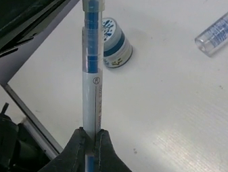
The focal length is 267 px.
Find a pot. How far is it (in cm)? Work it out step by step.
Position in the image: (114, 43)
Edges: (117, 22), (118, 66)
Span in the image = sqrt((118 - 117)^2 + (66 - 22)^2) = 44 px
Physical span ≈ 8.0 cm
Depth = focal length * physical span / span in the image = 267 * 8.0 / 44 = 48.5 cm
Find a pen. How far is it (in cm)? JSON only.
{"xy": [93, 43], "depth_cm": 12.0}
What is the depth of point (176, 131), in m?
0.394
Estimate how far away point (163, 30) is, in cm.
49.3
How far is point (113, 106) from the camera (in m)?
0.470
